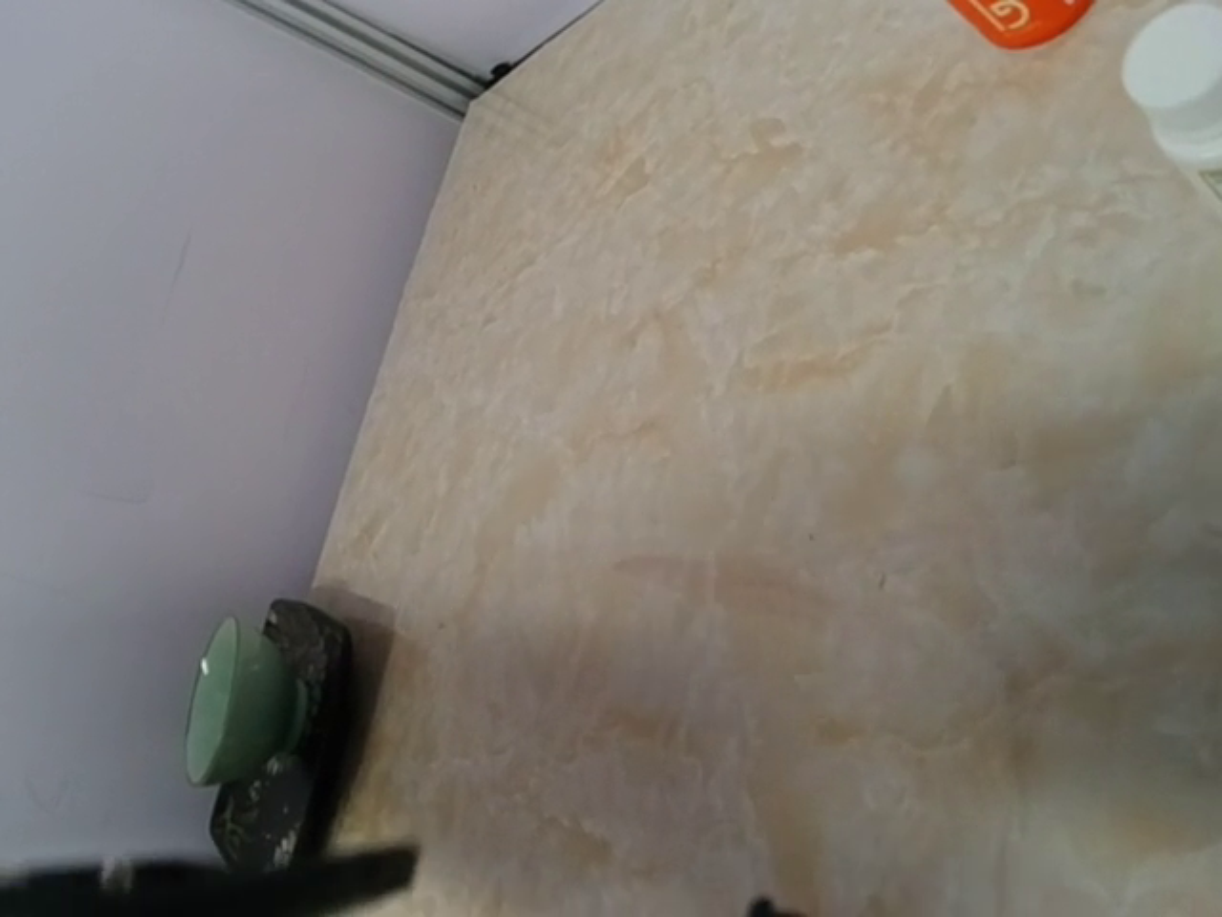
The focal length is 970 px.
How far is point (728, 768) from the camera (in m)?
0.317
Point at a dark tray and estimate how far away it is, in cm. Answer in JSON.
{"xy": [270, 822], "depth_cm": 61.9}
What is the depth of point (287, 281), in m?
0.790
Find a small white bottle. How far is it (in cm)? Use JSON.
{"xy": [1173, 62], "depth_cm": 19.0}
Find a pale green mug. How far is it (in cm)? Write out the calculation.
Position in the image: (249, 698)
Edges: (237, 777), (261, 634)
Size in the image = sqrt((261 - 237)**2 + (777 - 634)**2) = 145 px
True size ~ 9.5 cm
Distance = focal length * true size / size in the image = 970 * 9.5 / 145 = 63.6 cm
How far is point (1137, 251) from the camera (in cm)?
25.0
